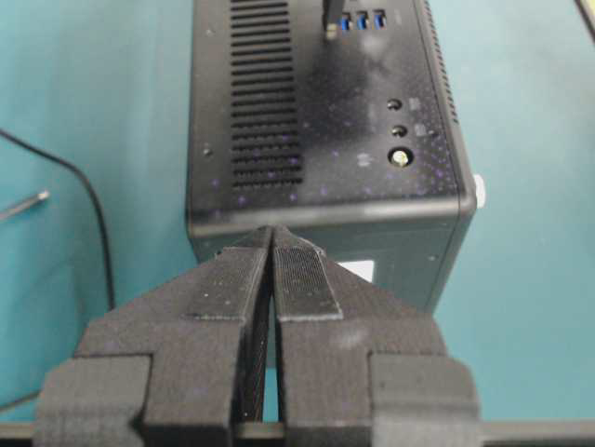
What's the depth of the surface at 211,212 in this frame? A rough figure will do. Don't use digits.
twenty-four centimetres
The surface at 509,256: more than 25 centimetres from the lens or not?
yes
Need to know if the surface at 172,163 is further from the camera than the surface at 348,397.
yes
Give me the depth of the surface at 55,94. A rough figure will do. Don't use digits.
fifty-three centimetres
